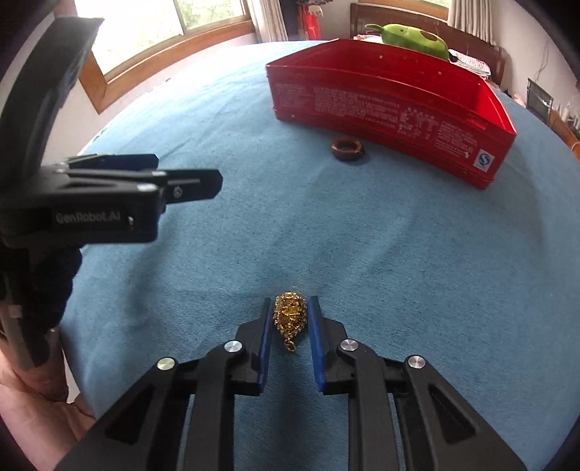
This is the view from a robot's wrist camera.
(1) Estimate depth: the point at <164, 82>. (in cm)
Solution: approximately 49.1 cm
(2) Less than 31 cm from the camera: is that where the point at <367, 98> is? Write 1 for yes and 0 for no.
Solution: 1
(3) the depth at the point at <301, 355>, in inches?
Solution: approximately 4.3 in
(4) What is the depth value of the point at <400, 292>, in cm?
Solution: approximately 11.8 cm
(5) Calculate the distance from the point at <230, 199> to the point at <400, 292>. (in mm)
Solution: approximately 139 mm
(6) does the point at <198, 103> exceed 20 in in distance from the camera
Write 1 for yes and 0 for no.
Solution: 0
